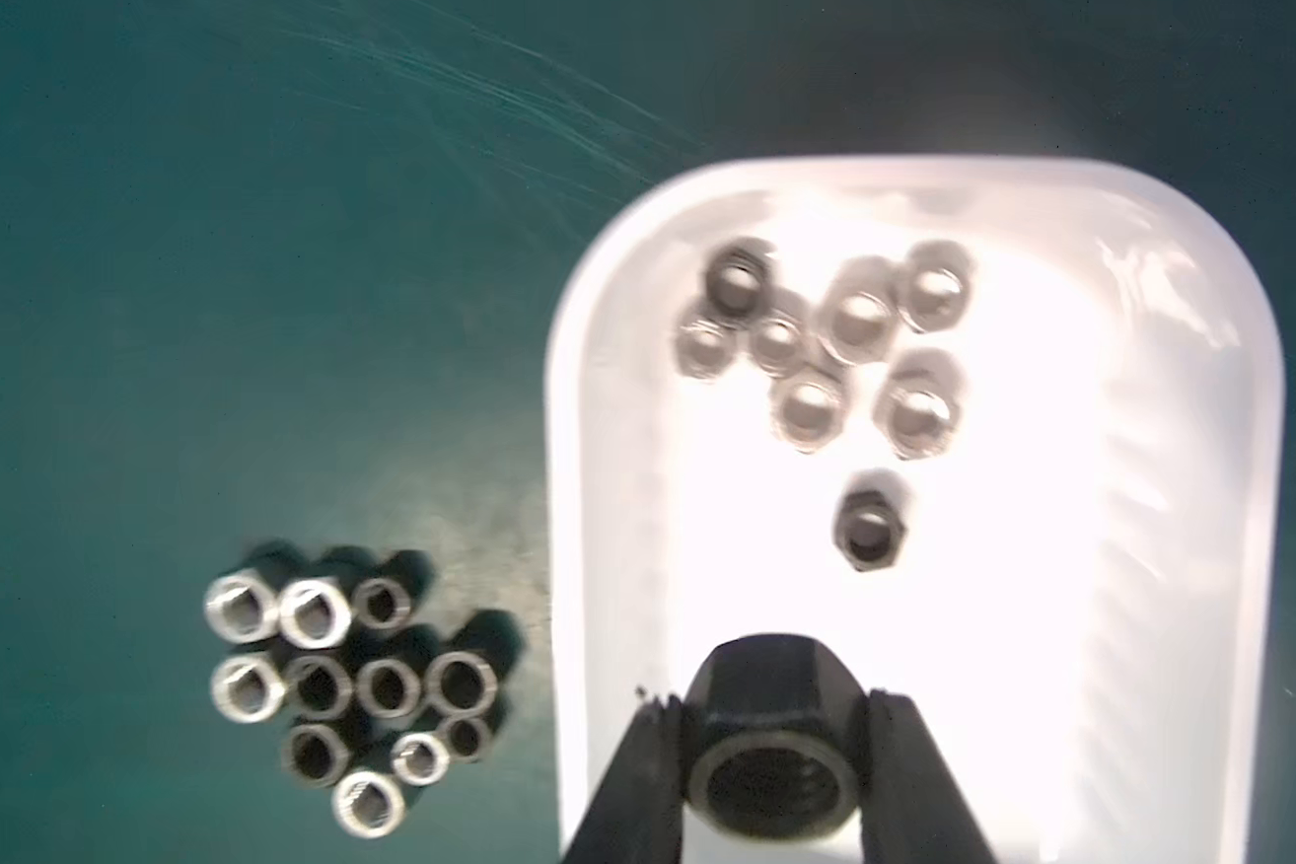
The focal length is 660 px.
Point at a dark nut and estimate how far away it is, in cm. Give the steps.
Pixel: (776, 699)
Opposite edges: (686, 736), (864, 739)
Size in pixels = √((864 − 686)² + (739 − 736)²) = 178 px
Real size ≈ 2.3 cm
Depth = focal length × real size ÷ size in pixels = 660 × 2.3 ÷ 178 = 8.5 cm
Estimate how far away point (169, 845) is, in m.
0.243
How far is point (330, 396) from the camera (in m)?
0.222
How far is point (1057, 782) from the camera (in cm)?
22.1
